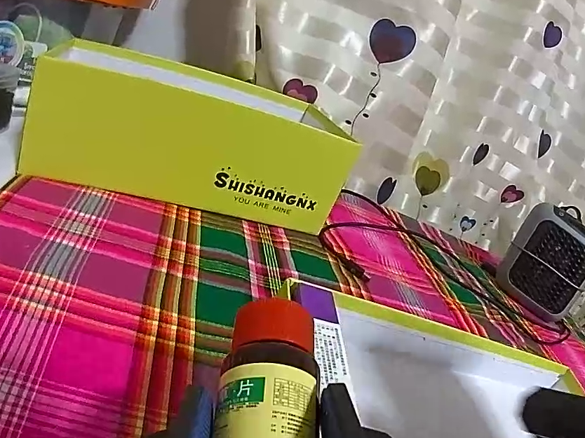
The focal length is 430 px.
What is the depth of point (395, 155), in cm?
59.9
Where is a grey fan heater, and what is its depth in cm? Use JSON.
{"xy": [553, 257], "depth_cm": 45.7}
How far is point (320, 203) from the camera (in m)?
0.380
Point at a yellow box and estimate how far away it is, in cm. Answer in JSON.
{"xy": [113, 118], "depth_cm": 28.9}
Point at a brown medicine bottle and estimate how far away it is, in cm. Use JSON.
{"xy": [264, 425], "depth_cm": 10.7}
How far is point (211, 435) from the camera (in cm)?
11.4
